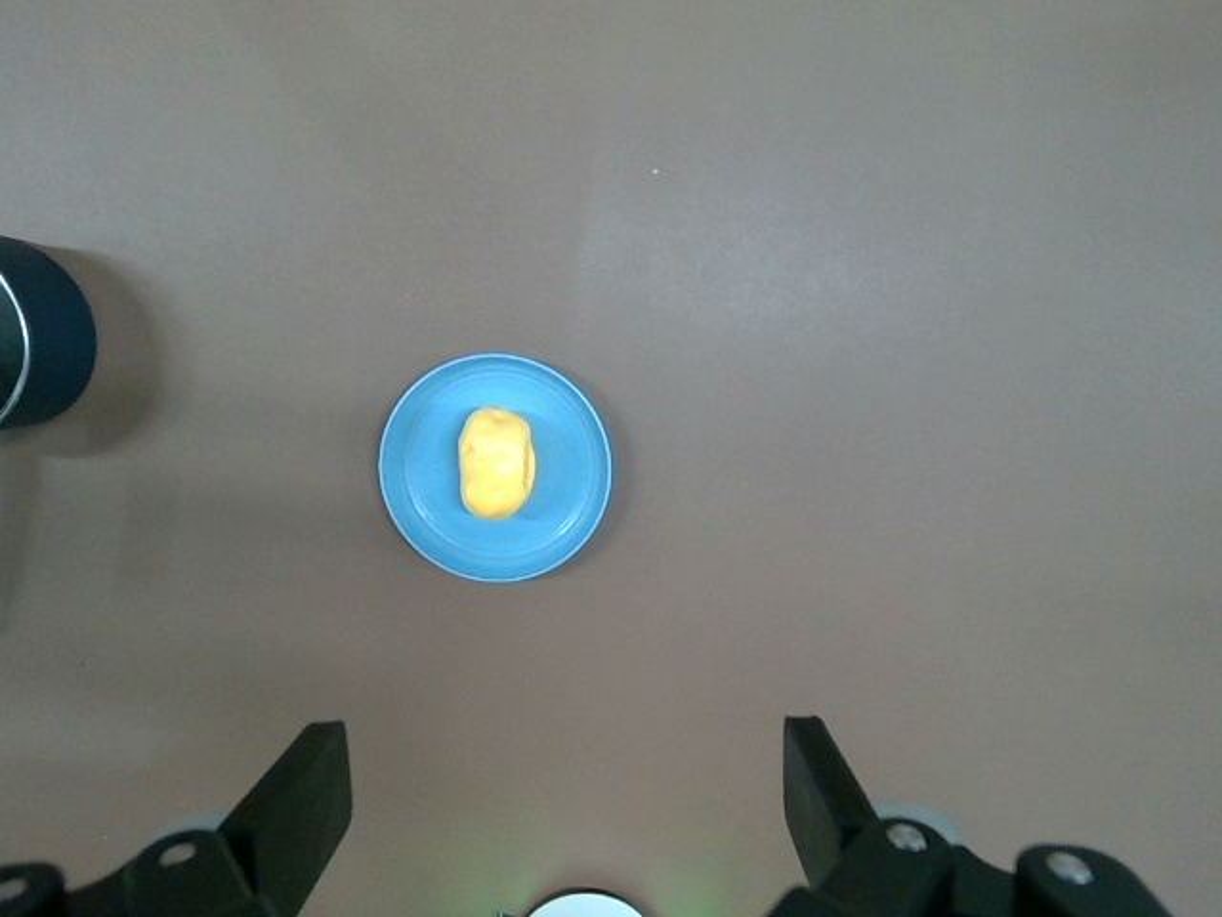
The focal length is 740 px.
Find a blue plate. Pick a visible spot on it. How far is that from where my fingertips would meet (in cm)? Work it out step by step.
Where the fingertips would meet: at (567, 730), depth ~ 16.4 cm
Blue plate: at (524, 545), depth ~ 66.1 cm
Ahead = object depth - fingertip depth = 66.1 - 16.4 = 49.7 cm
Right of the fingertips ~ -7.1 cm
Down from the fingertips ~ 1.5 cm
Straight-line distance = sqrt(ahead**2 + right**2 + down**2) = sqrt(49.7**2 + (-7.1)**2 + 1.5**2) = 50.2 cm
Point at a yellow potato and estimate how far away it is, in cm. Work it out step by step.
Position in the image: (493, 444)
Edges: (496, 409), (496, 518)
Span in the image = 518 - 409 = 109 px
True span ~ 9.0 cm
Depth = focal length * true span / span in the image = 740 * 9.0 / 109 = 61.1 cm
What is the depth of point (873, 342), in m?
0.643
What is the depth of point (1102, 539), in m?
0.674
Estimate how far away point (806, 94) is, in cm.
60.7
